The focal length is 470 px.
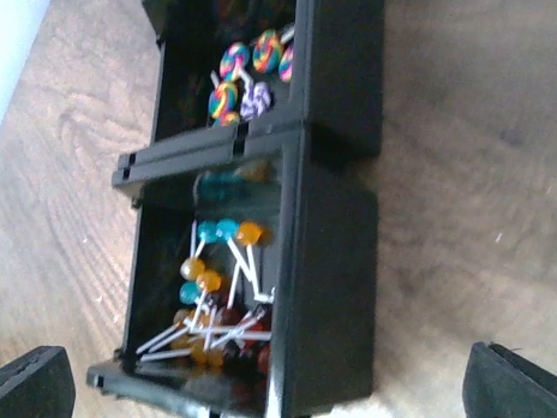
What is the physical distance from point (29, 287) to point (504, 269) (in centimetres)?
49.3

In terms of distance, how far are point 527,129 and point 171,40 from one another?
0.243m

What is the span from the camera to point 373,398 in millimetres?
227

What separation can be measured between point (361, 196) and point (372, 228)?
0.019 metres

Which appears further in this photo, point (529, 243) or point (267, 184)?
point (267, 184)

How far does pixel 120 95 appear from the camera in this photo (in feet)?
1.500

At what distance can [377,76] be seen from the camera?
0.251 meters

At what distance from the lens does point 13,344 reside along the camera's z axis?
0.514m

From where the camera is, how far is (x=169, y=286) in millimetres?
318

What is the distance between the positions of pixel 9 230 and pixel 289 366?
1.814ft

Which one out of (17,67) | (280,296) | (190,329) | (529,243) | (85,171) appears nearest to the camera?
(280,296)

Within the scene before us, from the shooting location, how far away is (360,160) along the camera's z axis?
258mm

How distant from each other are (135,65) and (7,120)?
1.167 ft

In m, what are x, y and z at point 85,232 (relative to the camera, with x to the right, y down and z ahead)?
(-0.188, 0.023, 0.450)

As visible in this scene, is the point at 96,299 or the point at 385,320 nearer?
the point at 385,320

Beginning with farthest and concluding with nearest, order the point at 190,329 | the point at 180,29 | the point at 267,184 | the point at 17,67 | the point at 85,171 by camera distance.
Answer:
the point at 17,67 > the point at 85,171 > the point at 180,29 > the point at 190,329 > the point at 267,184

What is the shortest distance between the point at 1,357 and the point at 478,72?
0.570 metres

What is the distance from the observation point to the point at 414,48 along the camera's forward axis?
0.817 feet

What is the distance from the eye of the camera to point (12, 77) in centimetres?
72.5

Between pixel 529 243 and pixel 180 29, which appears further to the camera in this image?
pixel 180 29

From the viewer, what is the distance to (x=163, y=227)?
31.8 centimetres

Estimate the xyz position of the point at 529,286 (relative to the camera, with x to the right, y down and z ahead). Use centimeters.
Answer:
(10.2, 3.1, 19.3)

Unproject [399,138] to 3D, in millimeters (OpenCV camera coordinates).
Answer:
(62, -36, 245)
